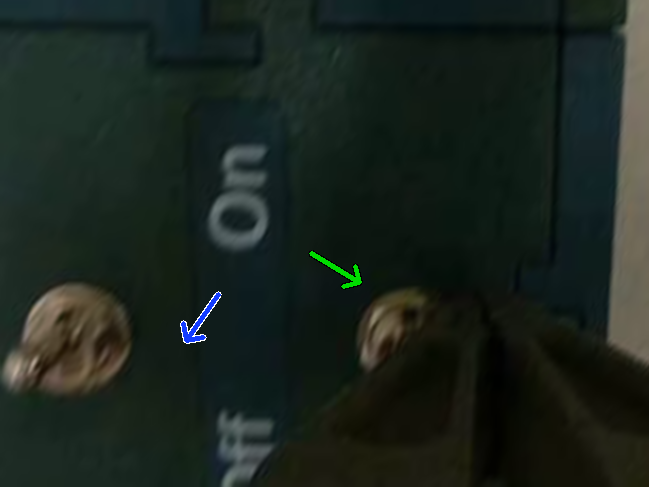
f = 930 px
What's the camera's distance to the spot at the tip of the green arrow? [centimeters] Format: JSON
{"result_cm": 14.9}

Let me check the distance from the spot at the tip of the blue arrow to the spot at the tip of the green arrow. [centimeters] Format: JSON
{"result_cm": 3.0}

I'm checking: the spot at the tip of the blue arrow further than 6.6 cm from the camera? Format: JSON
{"result": true}

